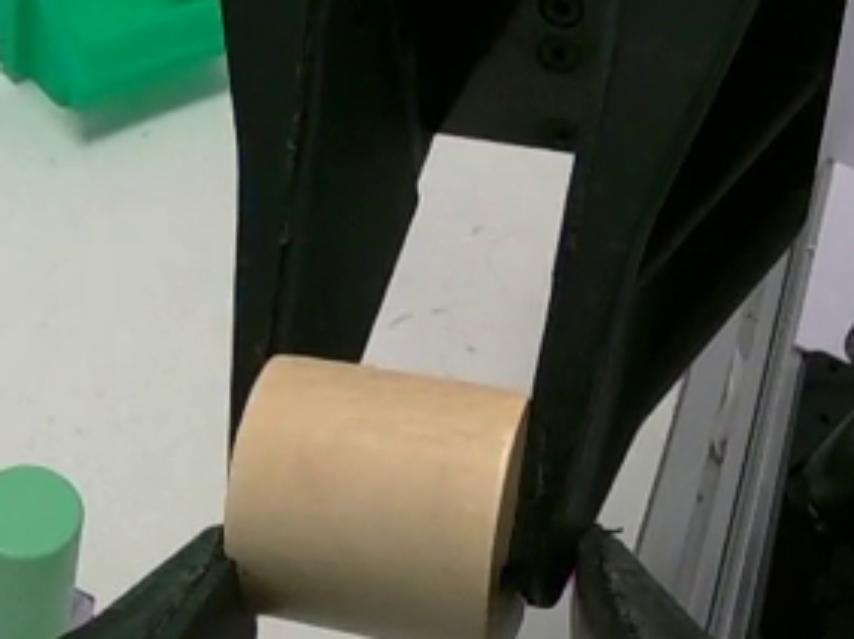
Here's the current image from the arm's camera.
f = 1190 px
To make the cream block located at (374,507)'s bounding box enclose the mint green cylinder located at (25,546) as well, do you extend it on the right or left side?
left
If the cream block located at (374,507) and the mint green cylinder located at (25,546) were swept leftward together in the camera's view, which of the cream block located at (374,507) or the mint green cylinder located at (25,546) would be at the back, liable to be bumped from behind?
the cream block
